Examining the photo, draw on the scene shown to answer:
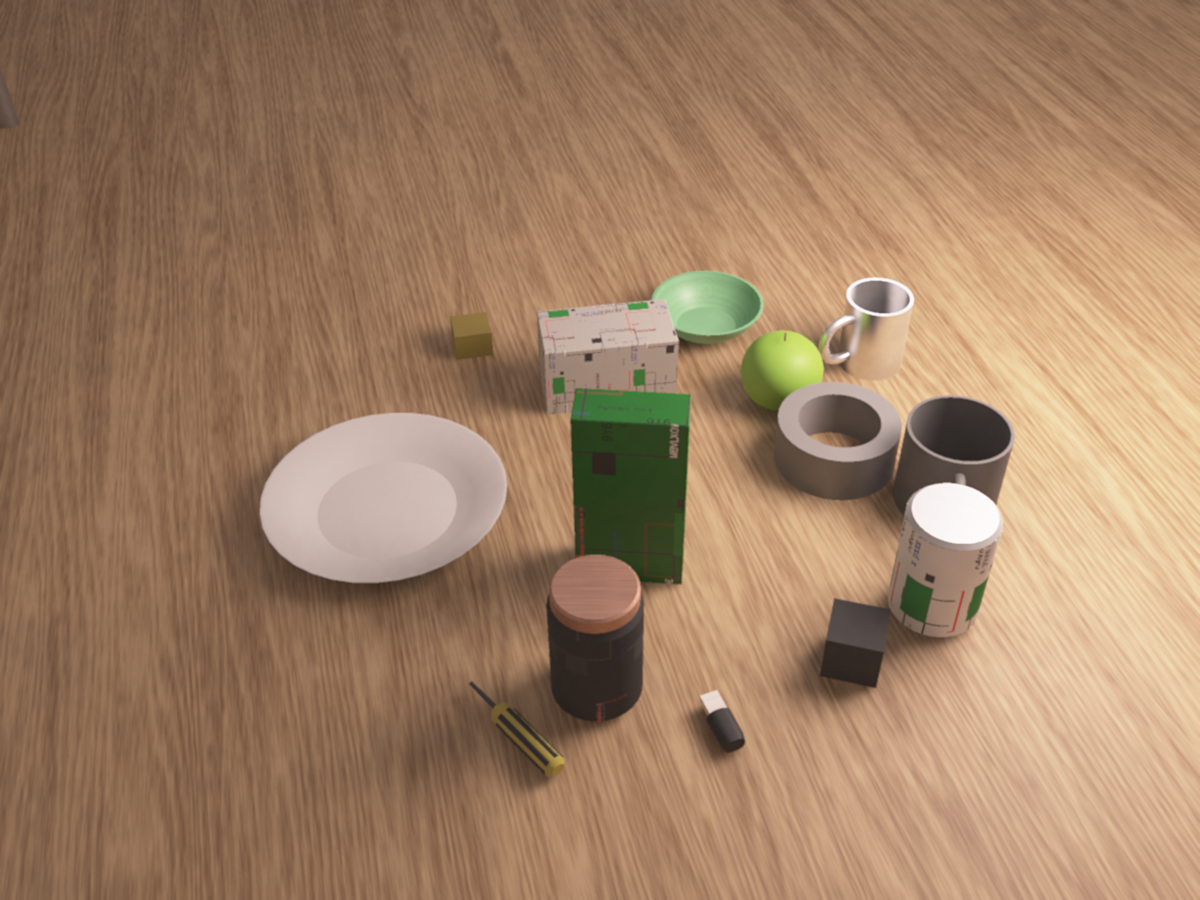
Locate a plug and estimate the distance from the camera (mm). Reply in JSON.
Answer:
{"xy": [722, 722], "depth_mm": 940}

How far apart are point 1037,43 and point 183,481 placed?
4.605ft

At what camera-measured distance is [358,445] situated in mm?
1186

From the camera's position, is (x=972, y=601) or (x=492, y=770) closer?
(x=492, y=770)

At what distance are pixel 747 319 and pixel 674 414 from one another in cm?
40.0

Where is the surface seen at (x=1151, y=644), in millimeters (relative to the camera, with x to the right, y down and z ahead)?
(447, 158, 1012)

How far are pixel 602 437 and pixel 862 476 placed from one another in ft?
0.939

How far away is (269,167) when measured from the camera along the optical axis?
63.48 inches

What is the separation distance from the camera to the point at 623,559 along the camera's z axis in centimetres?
105.2

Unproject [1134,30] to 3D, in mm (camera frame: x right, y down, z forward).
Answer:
(810, -636, 1893)

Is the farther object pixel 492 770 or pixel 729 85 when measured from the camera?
pixel 729 85

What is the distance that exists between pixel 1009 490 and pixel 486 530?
0.480m

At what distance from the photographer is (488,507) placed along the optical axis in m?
1.113

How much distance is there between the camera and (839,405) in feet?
3.896

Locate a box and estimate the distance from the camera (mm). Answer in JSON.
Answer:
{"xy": [631, 478], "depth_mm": 989}

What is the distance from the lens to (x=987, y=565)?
3.186 feet

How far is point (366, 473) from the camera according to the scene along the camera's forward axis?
3.838 ft

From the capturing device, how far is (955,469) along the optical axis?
3.467ft

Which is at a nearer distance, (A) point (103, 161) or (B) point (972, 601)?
(B) point (972, 601)
